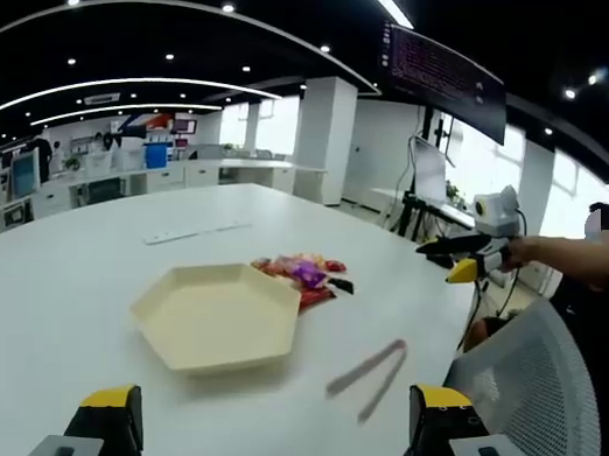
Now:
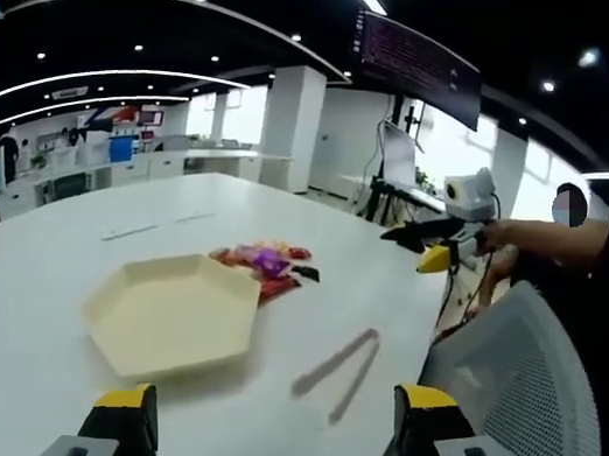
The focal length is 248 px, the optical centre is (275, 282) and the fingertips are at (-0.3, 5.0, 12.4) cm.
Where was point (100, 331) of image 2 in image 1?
[151, 329]
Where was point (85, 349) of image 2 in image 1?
[136, 345]
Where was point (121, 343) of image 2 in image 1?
[171, 341]
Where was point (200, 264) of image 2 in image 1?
[242, 272]
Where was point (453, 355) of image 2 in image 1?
[475, 367]
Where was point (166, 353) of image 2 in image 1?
[212, 352]
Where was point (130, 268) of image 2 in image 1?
[177, 273]
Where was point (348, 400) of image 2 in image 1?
[375, 402]
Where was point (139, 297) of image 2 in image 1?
[187, 300]
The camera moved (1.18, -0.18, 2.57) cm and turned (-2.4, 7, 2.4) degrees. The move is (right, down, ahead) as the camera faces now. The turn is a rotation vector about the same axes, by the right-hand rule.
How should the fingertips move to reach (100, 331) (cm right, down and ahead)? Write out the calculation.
Same point in image 1: (151, 329)
Lens distortion: too large to triangulate
Depth ~ 21.8 cm
Right of the camera ~ -19.1 cm
Down from the camera ~ 5.4 cm
From the fingertips = (right, down, depth) - fingertips = (-19.1, 5.4, 21.8) - (-0.3, 5.0, 12.4) = (-18.8, 0.4, 9.4) cm
Would closing now pinch that exact spot? no
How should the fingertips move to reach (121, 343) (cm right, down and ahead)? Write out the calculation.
Same point in image 1: (171, 341)
Lens distortion: too large to triangulate
Depth ~ 21.7 cm
Right of the camera ~ -16.0 cm
Down from the camera ~ 6.4 cm
From the fingertips = (right, down, depth) - fingertips = (-16.0, 6.4, 21.7) - (-0.3, 5.0, 12.4) = (-15.7, 1.4, 9.3) cm
Would closing now pinch that exact spot? no
